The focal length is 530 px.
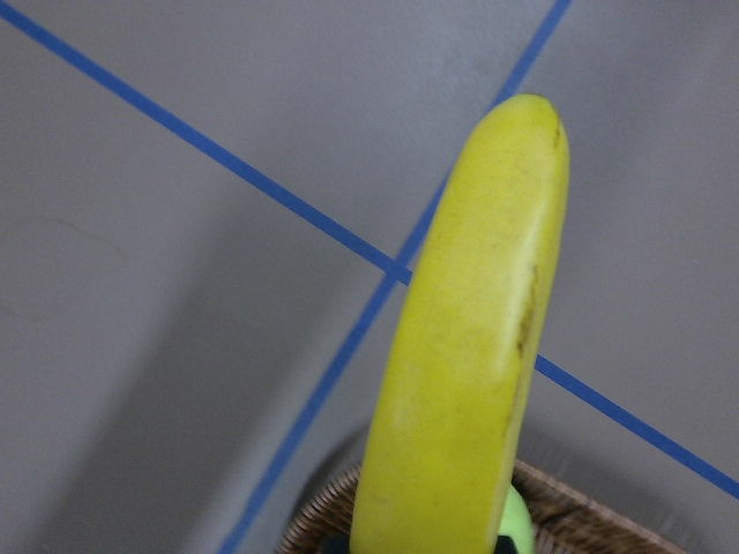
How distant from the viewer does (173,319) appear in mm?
358

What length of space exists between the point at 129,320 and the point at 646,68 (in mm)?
407

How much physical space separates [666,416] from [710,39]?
0.916 feet

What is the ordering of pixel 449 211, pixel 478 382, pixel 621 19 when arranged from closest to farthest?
pixel 478 382 < pixel 449 211 < pixel 621 19

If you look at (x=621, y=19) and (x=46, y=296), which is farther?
(x=621, y=19)

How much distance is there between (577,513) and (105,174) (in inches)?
14.96

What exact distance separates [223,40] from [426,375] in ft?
1.074

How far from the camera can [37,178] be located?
358mm

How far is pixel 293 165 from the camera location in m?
0.369

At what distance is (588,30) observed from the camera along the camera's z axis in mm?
388

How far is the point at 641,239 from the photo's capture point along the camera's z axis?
0.381 m

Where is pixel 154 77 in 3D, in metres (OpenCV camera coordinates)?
(-0.149, -0.136, 0.367)

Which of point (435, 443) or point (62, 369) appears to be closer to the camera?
point (435, 443)

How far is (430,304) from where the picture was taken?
136 millimetres

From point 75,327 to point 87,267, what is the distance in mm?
41

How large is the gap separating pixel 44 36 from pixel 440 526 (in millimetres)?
405

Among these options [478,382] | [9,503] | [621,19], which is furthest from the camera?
[621,19]

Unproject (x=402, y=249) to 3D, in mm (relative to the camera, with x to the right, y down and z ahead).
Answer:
(23, -18, 370)

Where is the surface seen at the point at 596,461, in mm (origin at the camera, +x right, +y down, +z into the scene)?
(157, 129, 370)

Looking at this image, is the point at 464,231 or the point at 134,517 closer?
the point at 464,231

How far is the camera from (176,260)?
0.360 meters

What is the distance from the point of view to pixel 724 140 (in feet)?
1.279

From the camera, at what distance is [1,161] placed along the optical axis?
357 millimetres
